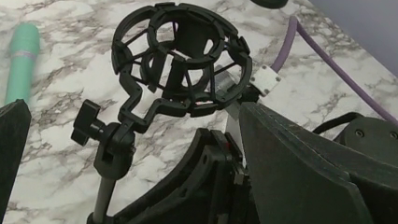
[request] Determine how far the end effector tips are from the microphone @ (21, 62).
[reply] That's about 43.8 centimetres.
